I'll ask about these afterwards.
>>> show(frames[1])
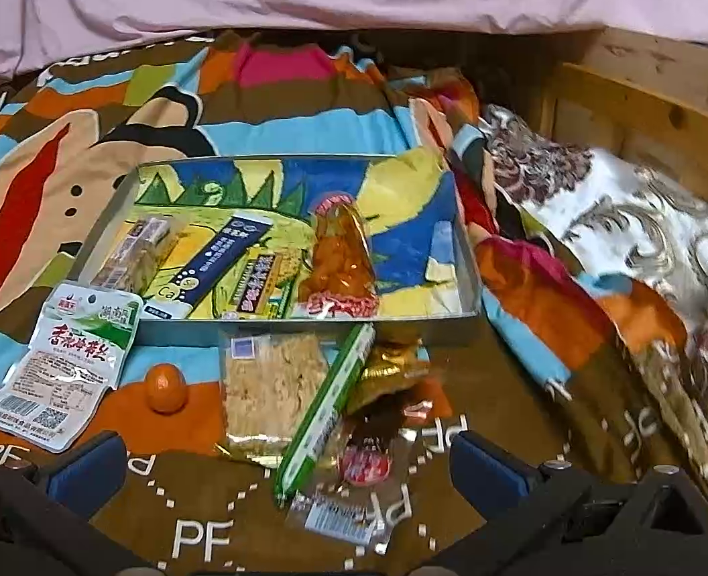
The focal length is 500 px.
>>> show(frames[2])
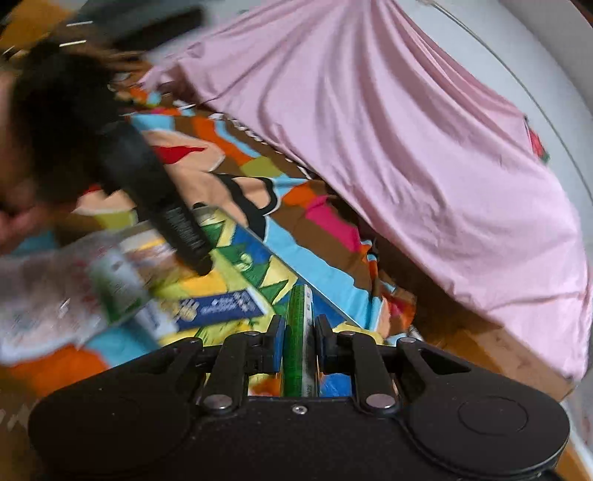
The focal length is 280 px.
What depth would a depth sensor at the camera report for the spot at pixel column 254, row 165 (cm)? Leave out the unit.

53.4

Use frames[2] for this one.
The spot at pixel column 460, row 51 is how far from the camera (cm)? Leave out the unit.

82.2

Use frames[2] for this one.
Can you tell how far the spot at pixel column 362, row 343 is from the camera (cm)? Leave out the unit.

9.1

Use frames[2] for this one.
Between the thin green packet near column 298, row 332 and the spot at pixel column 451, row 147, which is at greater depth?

spot at pixel column 451, row 147

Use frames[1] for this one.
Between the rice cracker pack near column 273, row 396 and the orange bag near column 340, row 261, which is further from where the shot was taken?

orange bag

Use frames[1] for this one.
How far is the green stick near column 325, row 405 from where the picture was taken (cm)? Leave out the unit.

29.0

